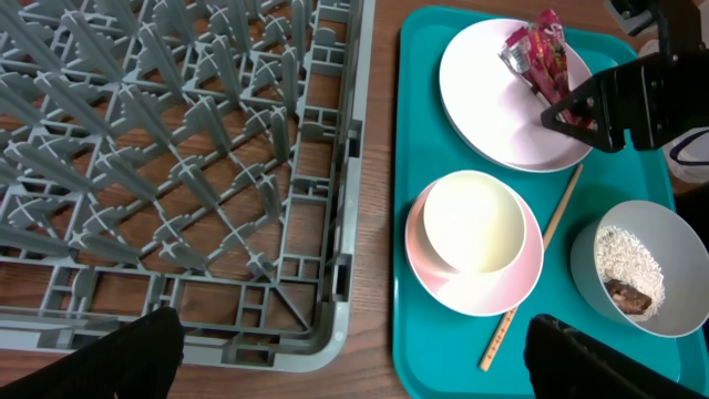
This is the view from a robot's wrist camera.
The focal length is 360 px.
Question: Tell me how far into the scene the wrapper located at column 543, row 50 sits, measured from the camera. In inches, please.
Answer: 15.0 in

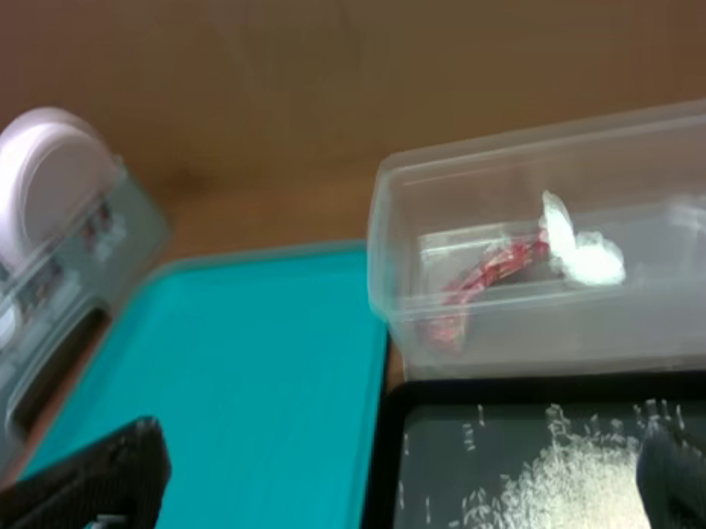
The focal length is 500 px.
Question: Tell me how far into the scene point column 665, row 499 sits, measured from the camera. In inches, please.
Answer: 3.2 in

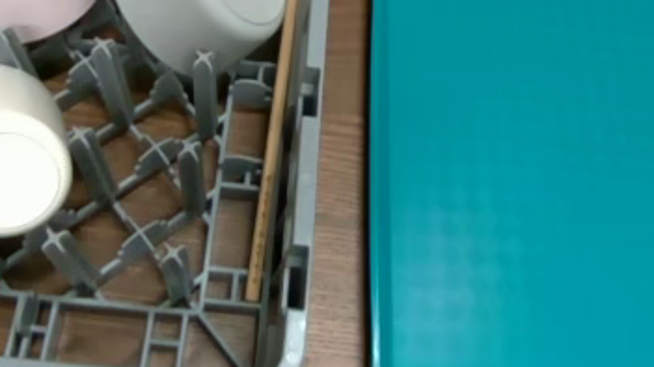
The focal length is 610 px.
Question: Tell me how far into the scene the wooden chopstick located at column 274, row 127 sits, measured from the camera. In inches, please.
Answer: 14.1 in

